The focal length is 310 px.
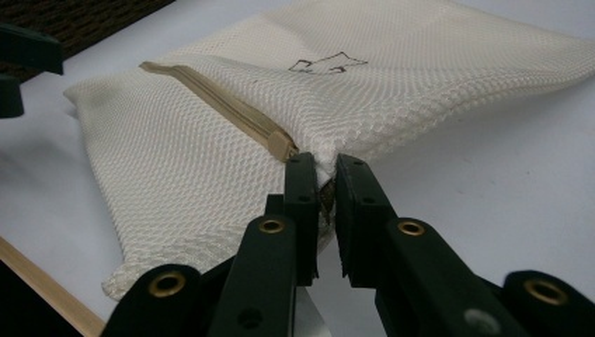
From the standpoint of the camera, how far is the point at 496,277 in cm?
14.7

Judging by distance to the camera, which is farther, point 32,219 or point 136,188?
point 32,219

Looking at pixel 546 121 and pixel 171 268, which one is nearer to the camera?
pixel 171 268

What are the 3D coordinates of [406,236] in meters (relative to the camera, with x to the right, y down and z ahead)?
(0.023, 0.015, 0.065)

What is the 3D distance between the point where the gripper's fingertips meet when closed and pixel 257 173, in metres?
0.036

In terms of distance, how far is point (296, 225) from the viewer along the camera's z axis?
0.076 m

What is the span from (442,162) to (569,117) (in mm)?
99

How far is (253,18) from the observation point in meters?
0.350

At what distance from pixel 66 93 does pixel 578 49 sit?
44.5 centimetres

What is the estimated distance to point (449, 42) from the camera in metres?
0.280

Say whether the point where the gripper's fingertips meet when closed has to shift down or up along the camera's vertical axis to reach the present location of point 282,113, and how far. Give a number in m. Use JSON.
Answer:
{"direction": "up", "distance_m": 0.031}

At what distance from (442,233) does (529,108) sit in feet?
0.421

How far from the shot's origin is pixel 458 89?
0.131 metres

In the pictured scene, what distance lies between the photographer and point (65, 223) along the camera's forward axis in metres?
0.199

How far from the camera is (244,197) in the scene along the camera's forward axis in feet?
0.432

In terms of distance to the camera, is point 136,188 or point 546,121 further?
point 546,121

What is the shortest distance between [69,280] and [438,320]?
0.202m

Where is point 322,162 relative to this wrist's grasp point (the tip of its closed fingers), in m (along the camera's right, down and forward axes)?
(0.000, -0.009, -0.006)

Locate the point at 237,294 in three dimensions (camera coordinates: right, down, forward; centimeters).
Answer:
(-1.0, 2.2, 5.2)

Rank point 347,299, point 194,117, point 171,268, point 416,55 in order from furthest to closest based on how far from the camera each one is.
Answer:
point 416,55, point 194,117, point 347,299, point 171,268

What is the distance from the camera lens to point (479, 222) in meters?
0.166

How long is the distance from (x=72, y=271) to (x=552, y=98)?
1.109ft

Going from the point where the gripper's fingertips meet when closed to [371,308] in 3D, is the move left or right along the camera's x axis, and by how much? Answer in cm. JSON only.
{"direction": "right", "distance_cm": 2.6}

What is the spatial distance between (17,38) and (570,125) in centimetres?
36.6

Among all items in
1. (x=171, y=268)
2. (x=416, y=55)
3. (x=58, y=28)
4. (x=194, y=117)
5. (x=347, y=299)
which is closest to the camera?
(x=171, y=268)

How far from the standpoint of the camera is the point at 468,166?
190 millimetres

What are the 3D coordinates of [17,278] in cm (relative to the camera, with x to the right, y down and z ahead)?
(-16.4, 6.5, 17.8)
